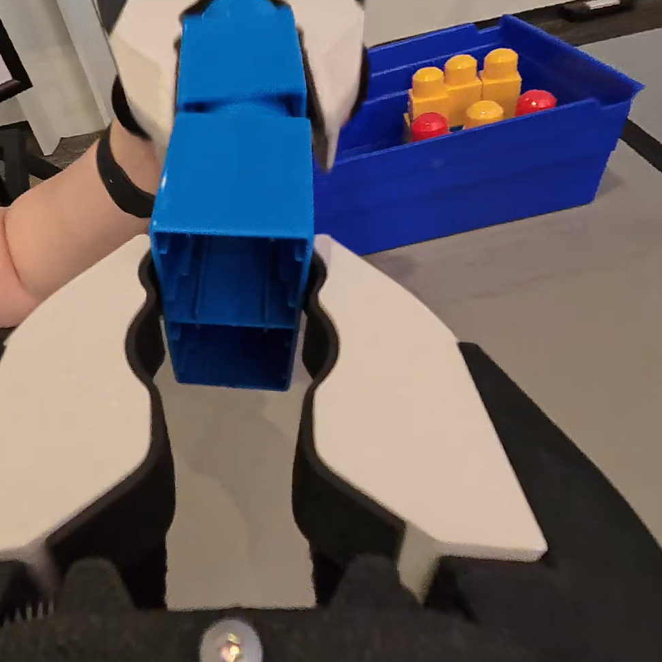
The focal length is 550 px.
Distance of the blue bin at pixel [470, 178] from the lens, in mm?
Answer: 436 mm.
What's the depth of the grey table at pixel [575, 362] in this frame, in mm?
Answer: 382 mm.
What is the Euclidean distance between the blue bin at pixel [470, 178] and the grey table at pixel [575, 362], in mm?
Answer: 155 mm.
Would you say point [438, 328] is behind point [246, 79], depth-wise, from the camera's view? Answer yes or no.
Answer: No.
In this image, is point [175, 311] over 50 mm away from the camera? Answer yes or no.
Answer: Yes.
Quick one: depth of point [180, 556], in mm?
Answer: 315 mm.
Is the distance from the camera to point [314, 415] smaller than the distance from the camera to point [263, 113]? Answer yes or no.
Answer: Yes.
please estimate depth for point [428, 185]
In mm, please.
Answer: 432 mm.
